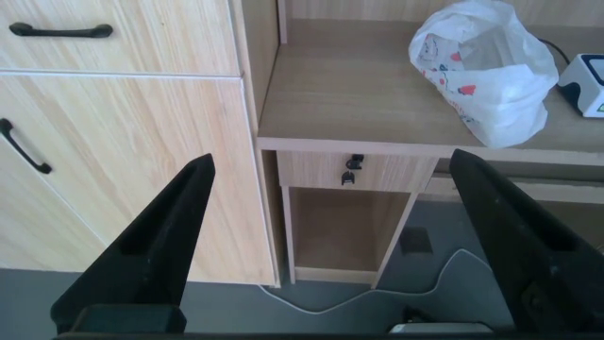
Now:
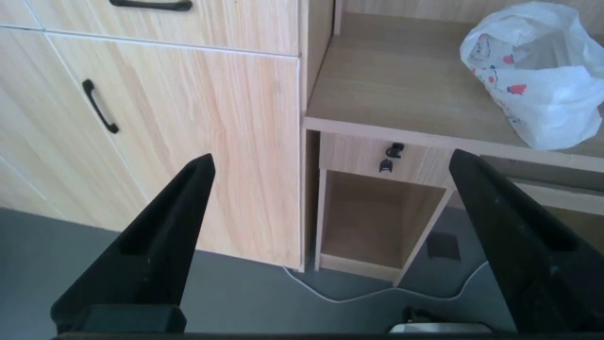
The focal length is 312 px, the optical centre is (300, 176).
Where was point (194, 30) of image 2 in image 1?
[120, 57]
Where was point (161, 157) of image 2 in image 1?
[107, 192]
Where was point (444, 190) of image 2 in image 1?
[409, 194]
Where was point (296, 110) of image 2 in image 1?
[247, 131]
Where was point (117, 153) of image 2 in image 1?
[55, 194]
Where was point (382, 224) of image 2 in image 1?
[354, 228]
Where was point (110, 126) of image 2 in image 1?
[41, 166]
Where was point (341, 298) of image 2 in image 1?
[321, 309]
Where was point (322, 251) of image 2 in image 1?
[296, 265]
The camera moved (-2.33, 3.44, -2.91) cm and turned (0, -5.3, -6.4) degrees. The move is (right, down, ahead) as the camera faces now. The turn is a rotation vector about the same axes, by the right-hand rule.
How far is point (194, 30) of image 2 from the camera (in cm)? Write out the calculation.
Match in image 1: (120, 57)
Lens distortion: small
Corrected for the turn = (120, 57) rotated by (0, 5.3, 6.4) degrees = (170, 45)
Disparity in x = 170 - 194 = -24 px
Pixels from centre = 170 - 300 = -130 px
Depth = (focal length * move right - pixels from centre * move ahead) / disparity = (312 * (-2.33) - (-130) * (-2.91)) / (-24) = (-726.96 - 378.3) / (-24) = -1105.26 / (-24) = 46.1 cm
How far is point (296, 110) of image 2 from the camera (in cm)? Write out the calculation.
Match in image 1: (247, 131)
Lens distortion: small
Corrected for the turn = (247, 131) rotated by (0, 5.3, 6.4) degrees = (282, 128)
Disparity in y = 128 - 110 = 18 px
Pixels from centre = 128 - 176 = -48 px
Depth = (focal length * move down - pixels from centre * move ahead) / disparity = (312 * 3.44 - (-48) * (-2.91)) / 18 = (1073.28 - 139.68) / 18 = 933.6 / 18 = 51.9 cm
